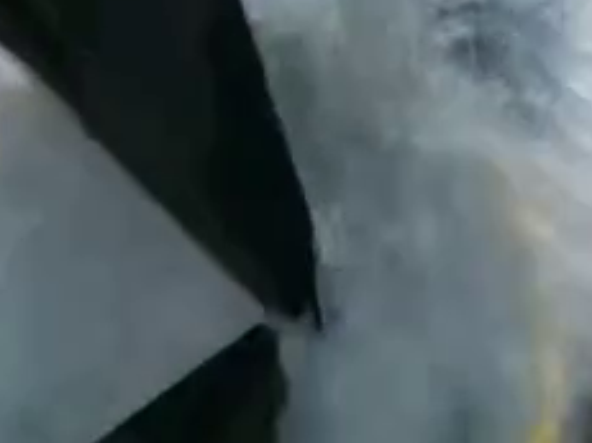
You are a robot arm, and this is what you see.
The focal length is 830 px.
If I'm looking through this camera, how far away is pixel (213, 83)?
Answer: About 9.3 cm.
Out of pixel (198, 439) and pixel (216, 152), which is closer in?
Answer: Pixel (198, 439).
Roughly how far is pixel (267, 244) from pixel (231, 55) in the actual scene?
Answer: About 3.0 cm.
